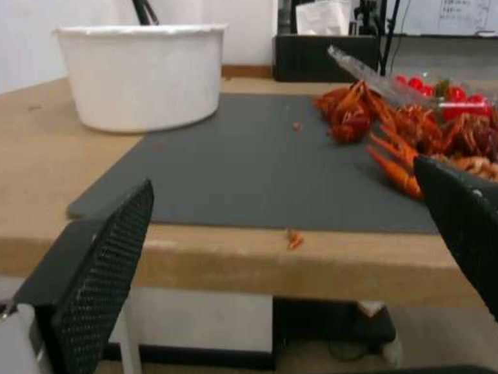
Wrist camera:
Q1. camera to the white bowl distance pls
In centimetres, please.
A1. 34.1 cm

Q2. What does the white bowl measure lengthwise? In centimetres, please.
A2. 17.7 cm

